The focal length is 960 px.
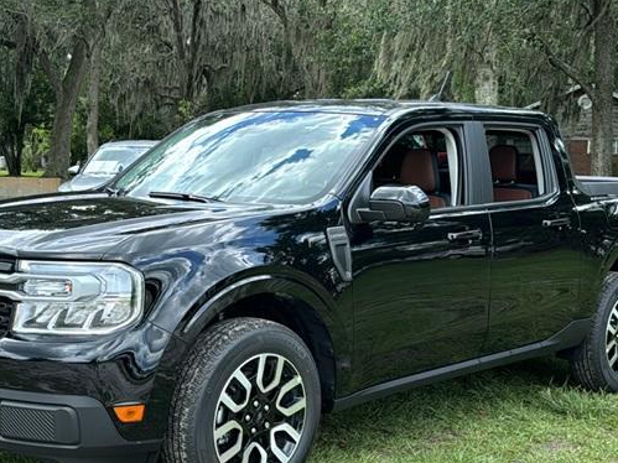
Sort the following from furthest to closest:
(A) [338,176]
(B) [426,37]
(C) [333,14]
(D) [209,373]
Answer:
(C) [333,14] → (B) [426,37] → (A) [338,176] → (D) [209,373]

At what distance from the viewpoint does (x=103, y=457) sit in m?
3.60

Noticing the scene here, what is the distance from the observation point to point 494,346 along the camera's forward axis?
5.20 metres

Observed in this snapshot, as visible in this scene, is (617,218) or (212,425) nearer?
(212,425)

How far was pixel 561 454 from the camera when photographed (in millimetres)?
4741

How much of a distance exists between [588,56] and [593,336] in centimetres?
1852

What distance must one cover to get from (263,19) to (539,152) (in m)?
23.0

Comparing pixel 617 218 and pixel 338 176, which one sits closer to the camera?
pixel 338 176

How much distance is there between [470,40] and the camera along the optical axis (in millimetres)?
18113

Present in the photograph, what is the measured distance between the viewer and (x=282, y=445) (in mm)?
4106

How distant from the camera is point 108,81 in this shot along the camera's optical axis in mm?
37226

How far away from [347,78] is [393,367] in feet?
95.4

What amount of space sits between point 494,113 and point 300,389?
7.15 ft

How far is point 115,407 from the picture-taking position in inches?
140

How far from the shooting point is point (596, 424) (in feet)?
17.5

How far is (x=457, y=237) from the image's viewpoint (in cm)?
487

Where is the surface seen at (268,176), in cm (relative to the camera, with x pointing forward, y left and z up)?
(467, 20, 27)

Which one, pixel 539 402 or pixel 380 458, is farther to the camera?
pixel 539 402

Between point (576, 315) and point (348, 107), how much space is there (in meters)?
1.90

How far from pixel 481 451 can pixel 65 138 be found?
24.8 m

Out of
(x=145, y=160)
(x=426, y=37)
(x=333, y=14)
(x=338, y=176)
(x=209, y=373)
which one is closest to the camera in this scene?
(x=209, y=373)

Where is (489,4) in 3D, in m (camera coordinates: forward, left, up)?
(17.36, -3.23, 4.06)

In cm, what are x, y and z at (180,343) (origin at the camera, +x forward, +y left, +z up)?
(371, 50, -43)
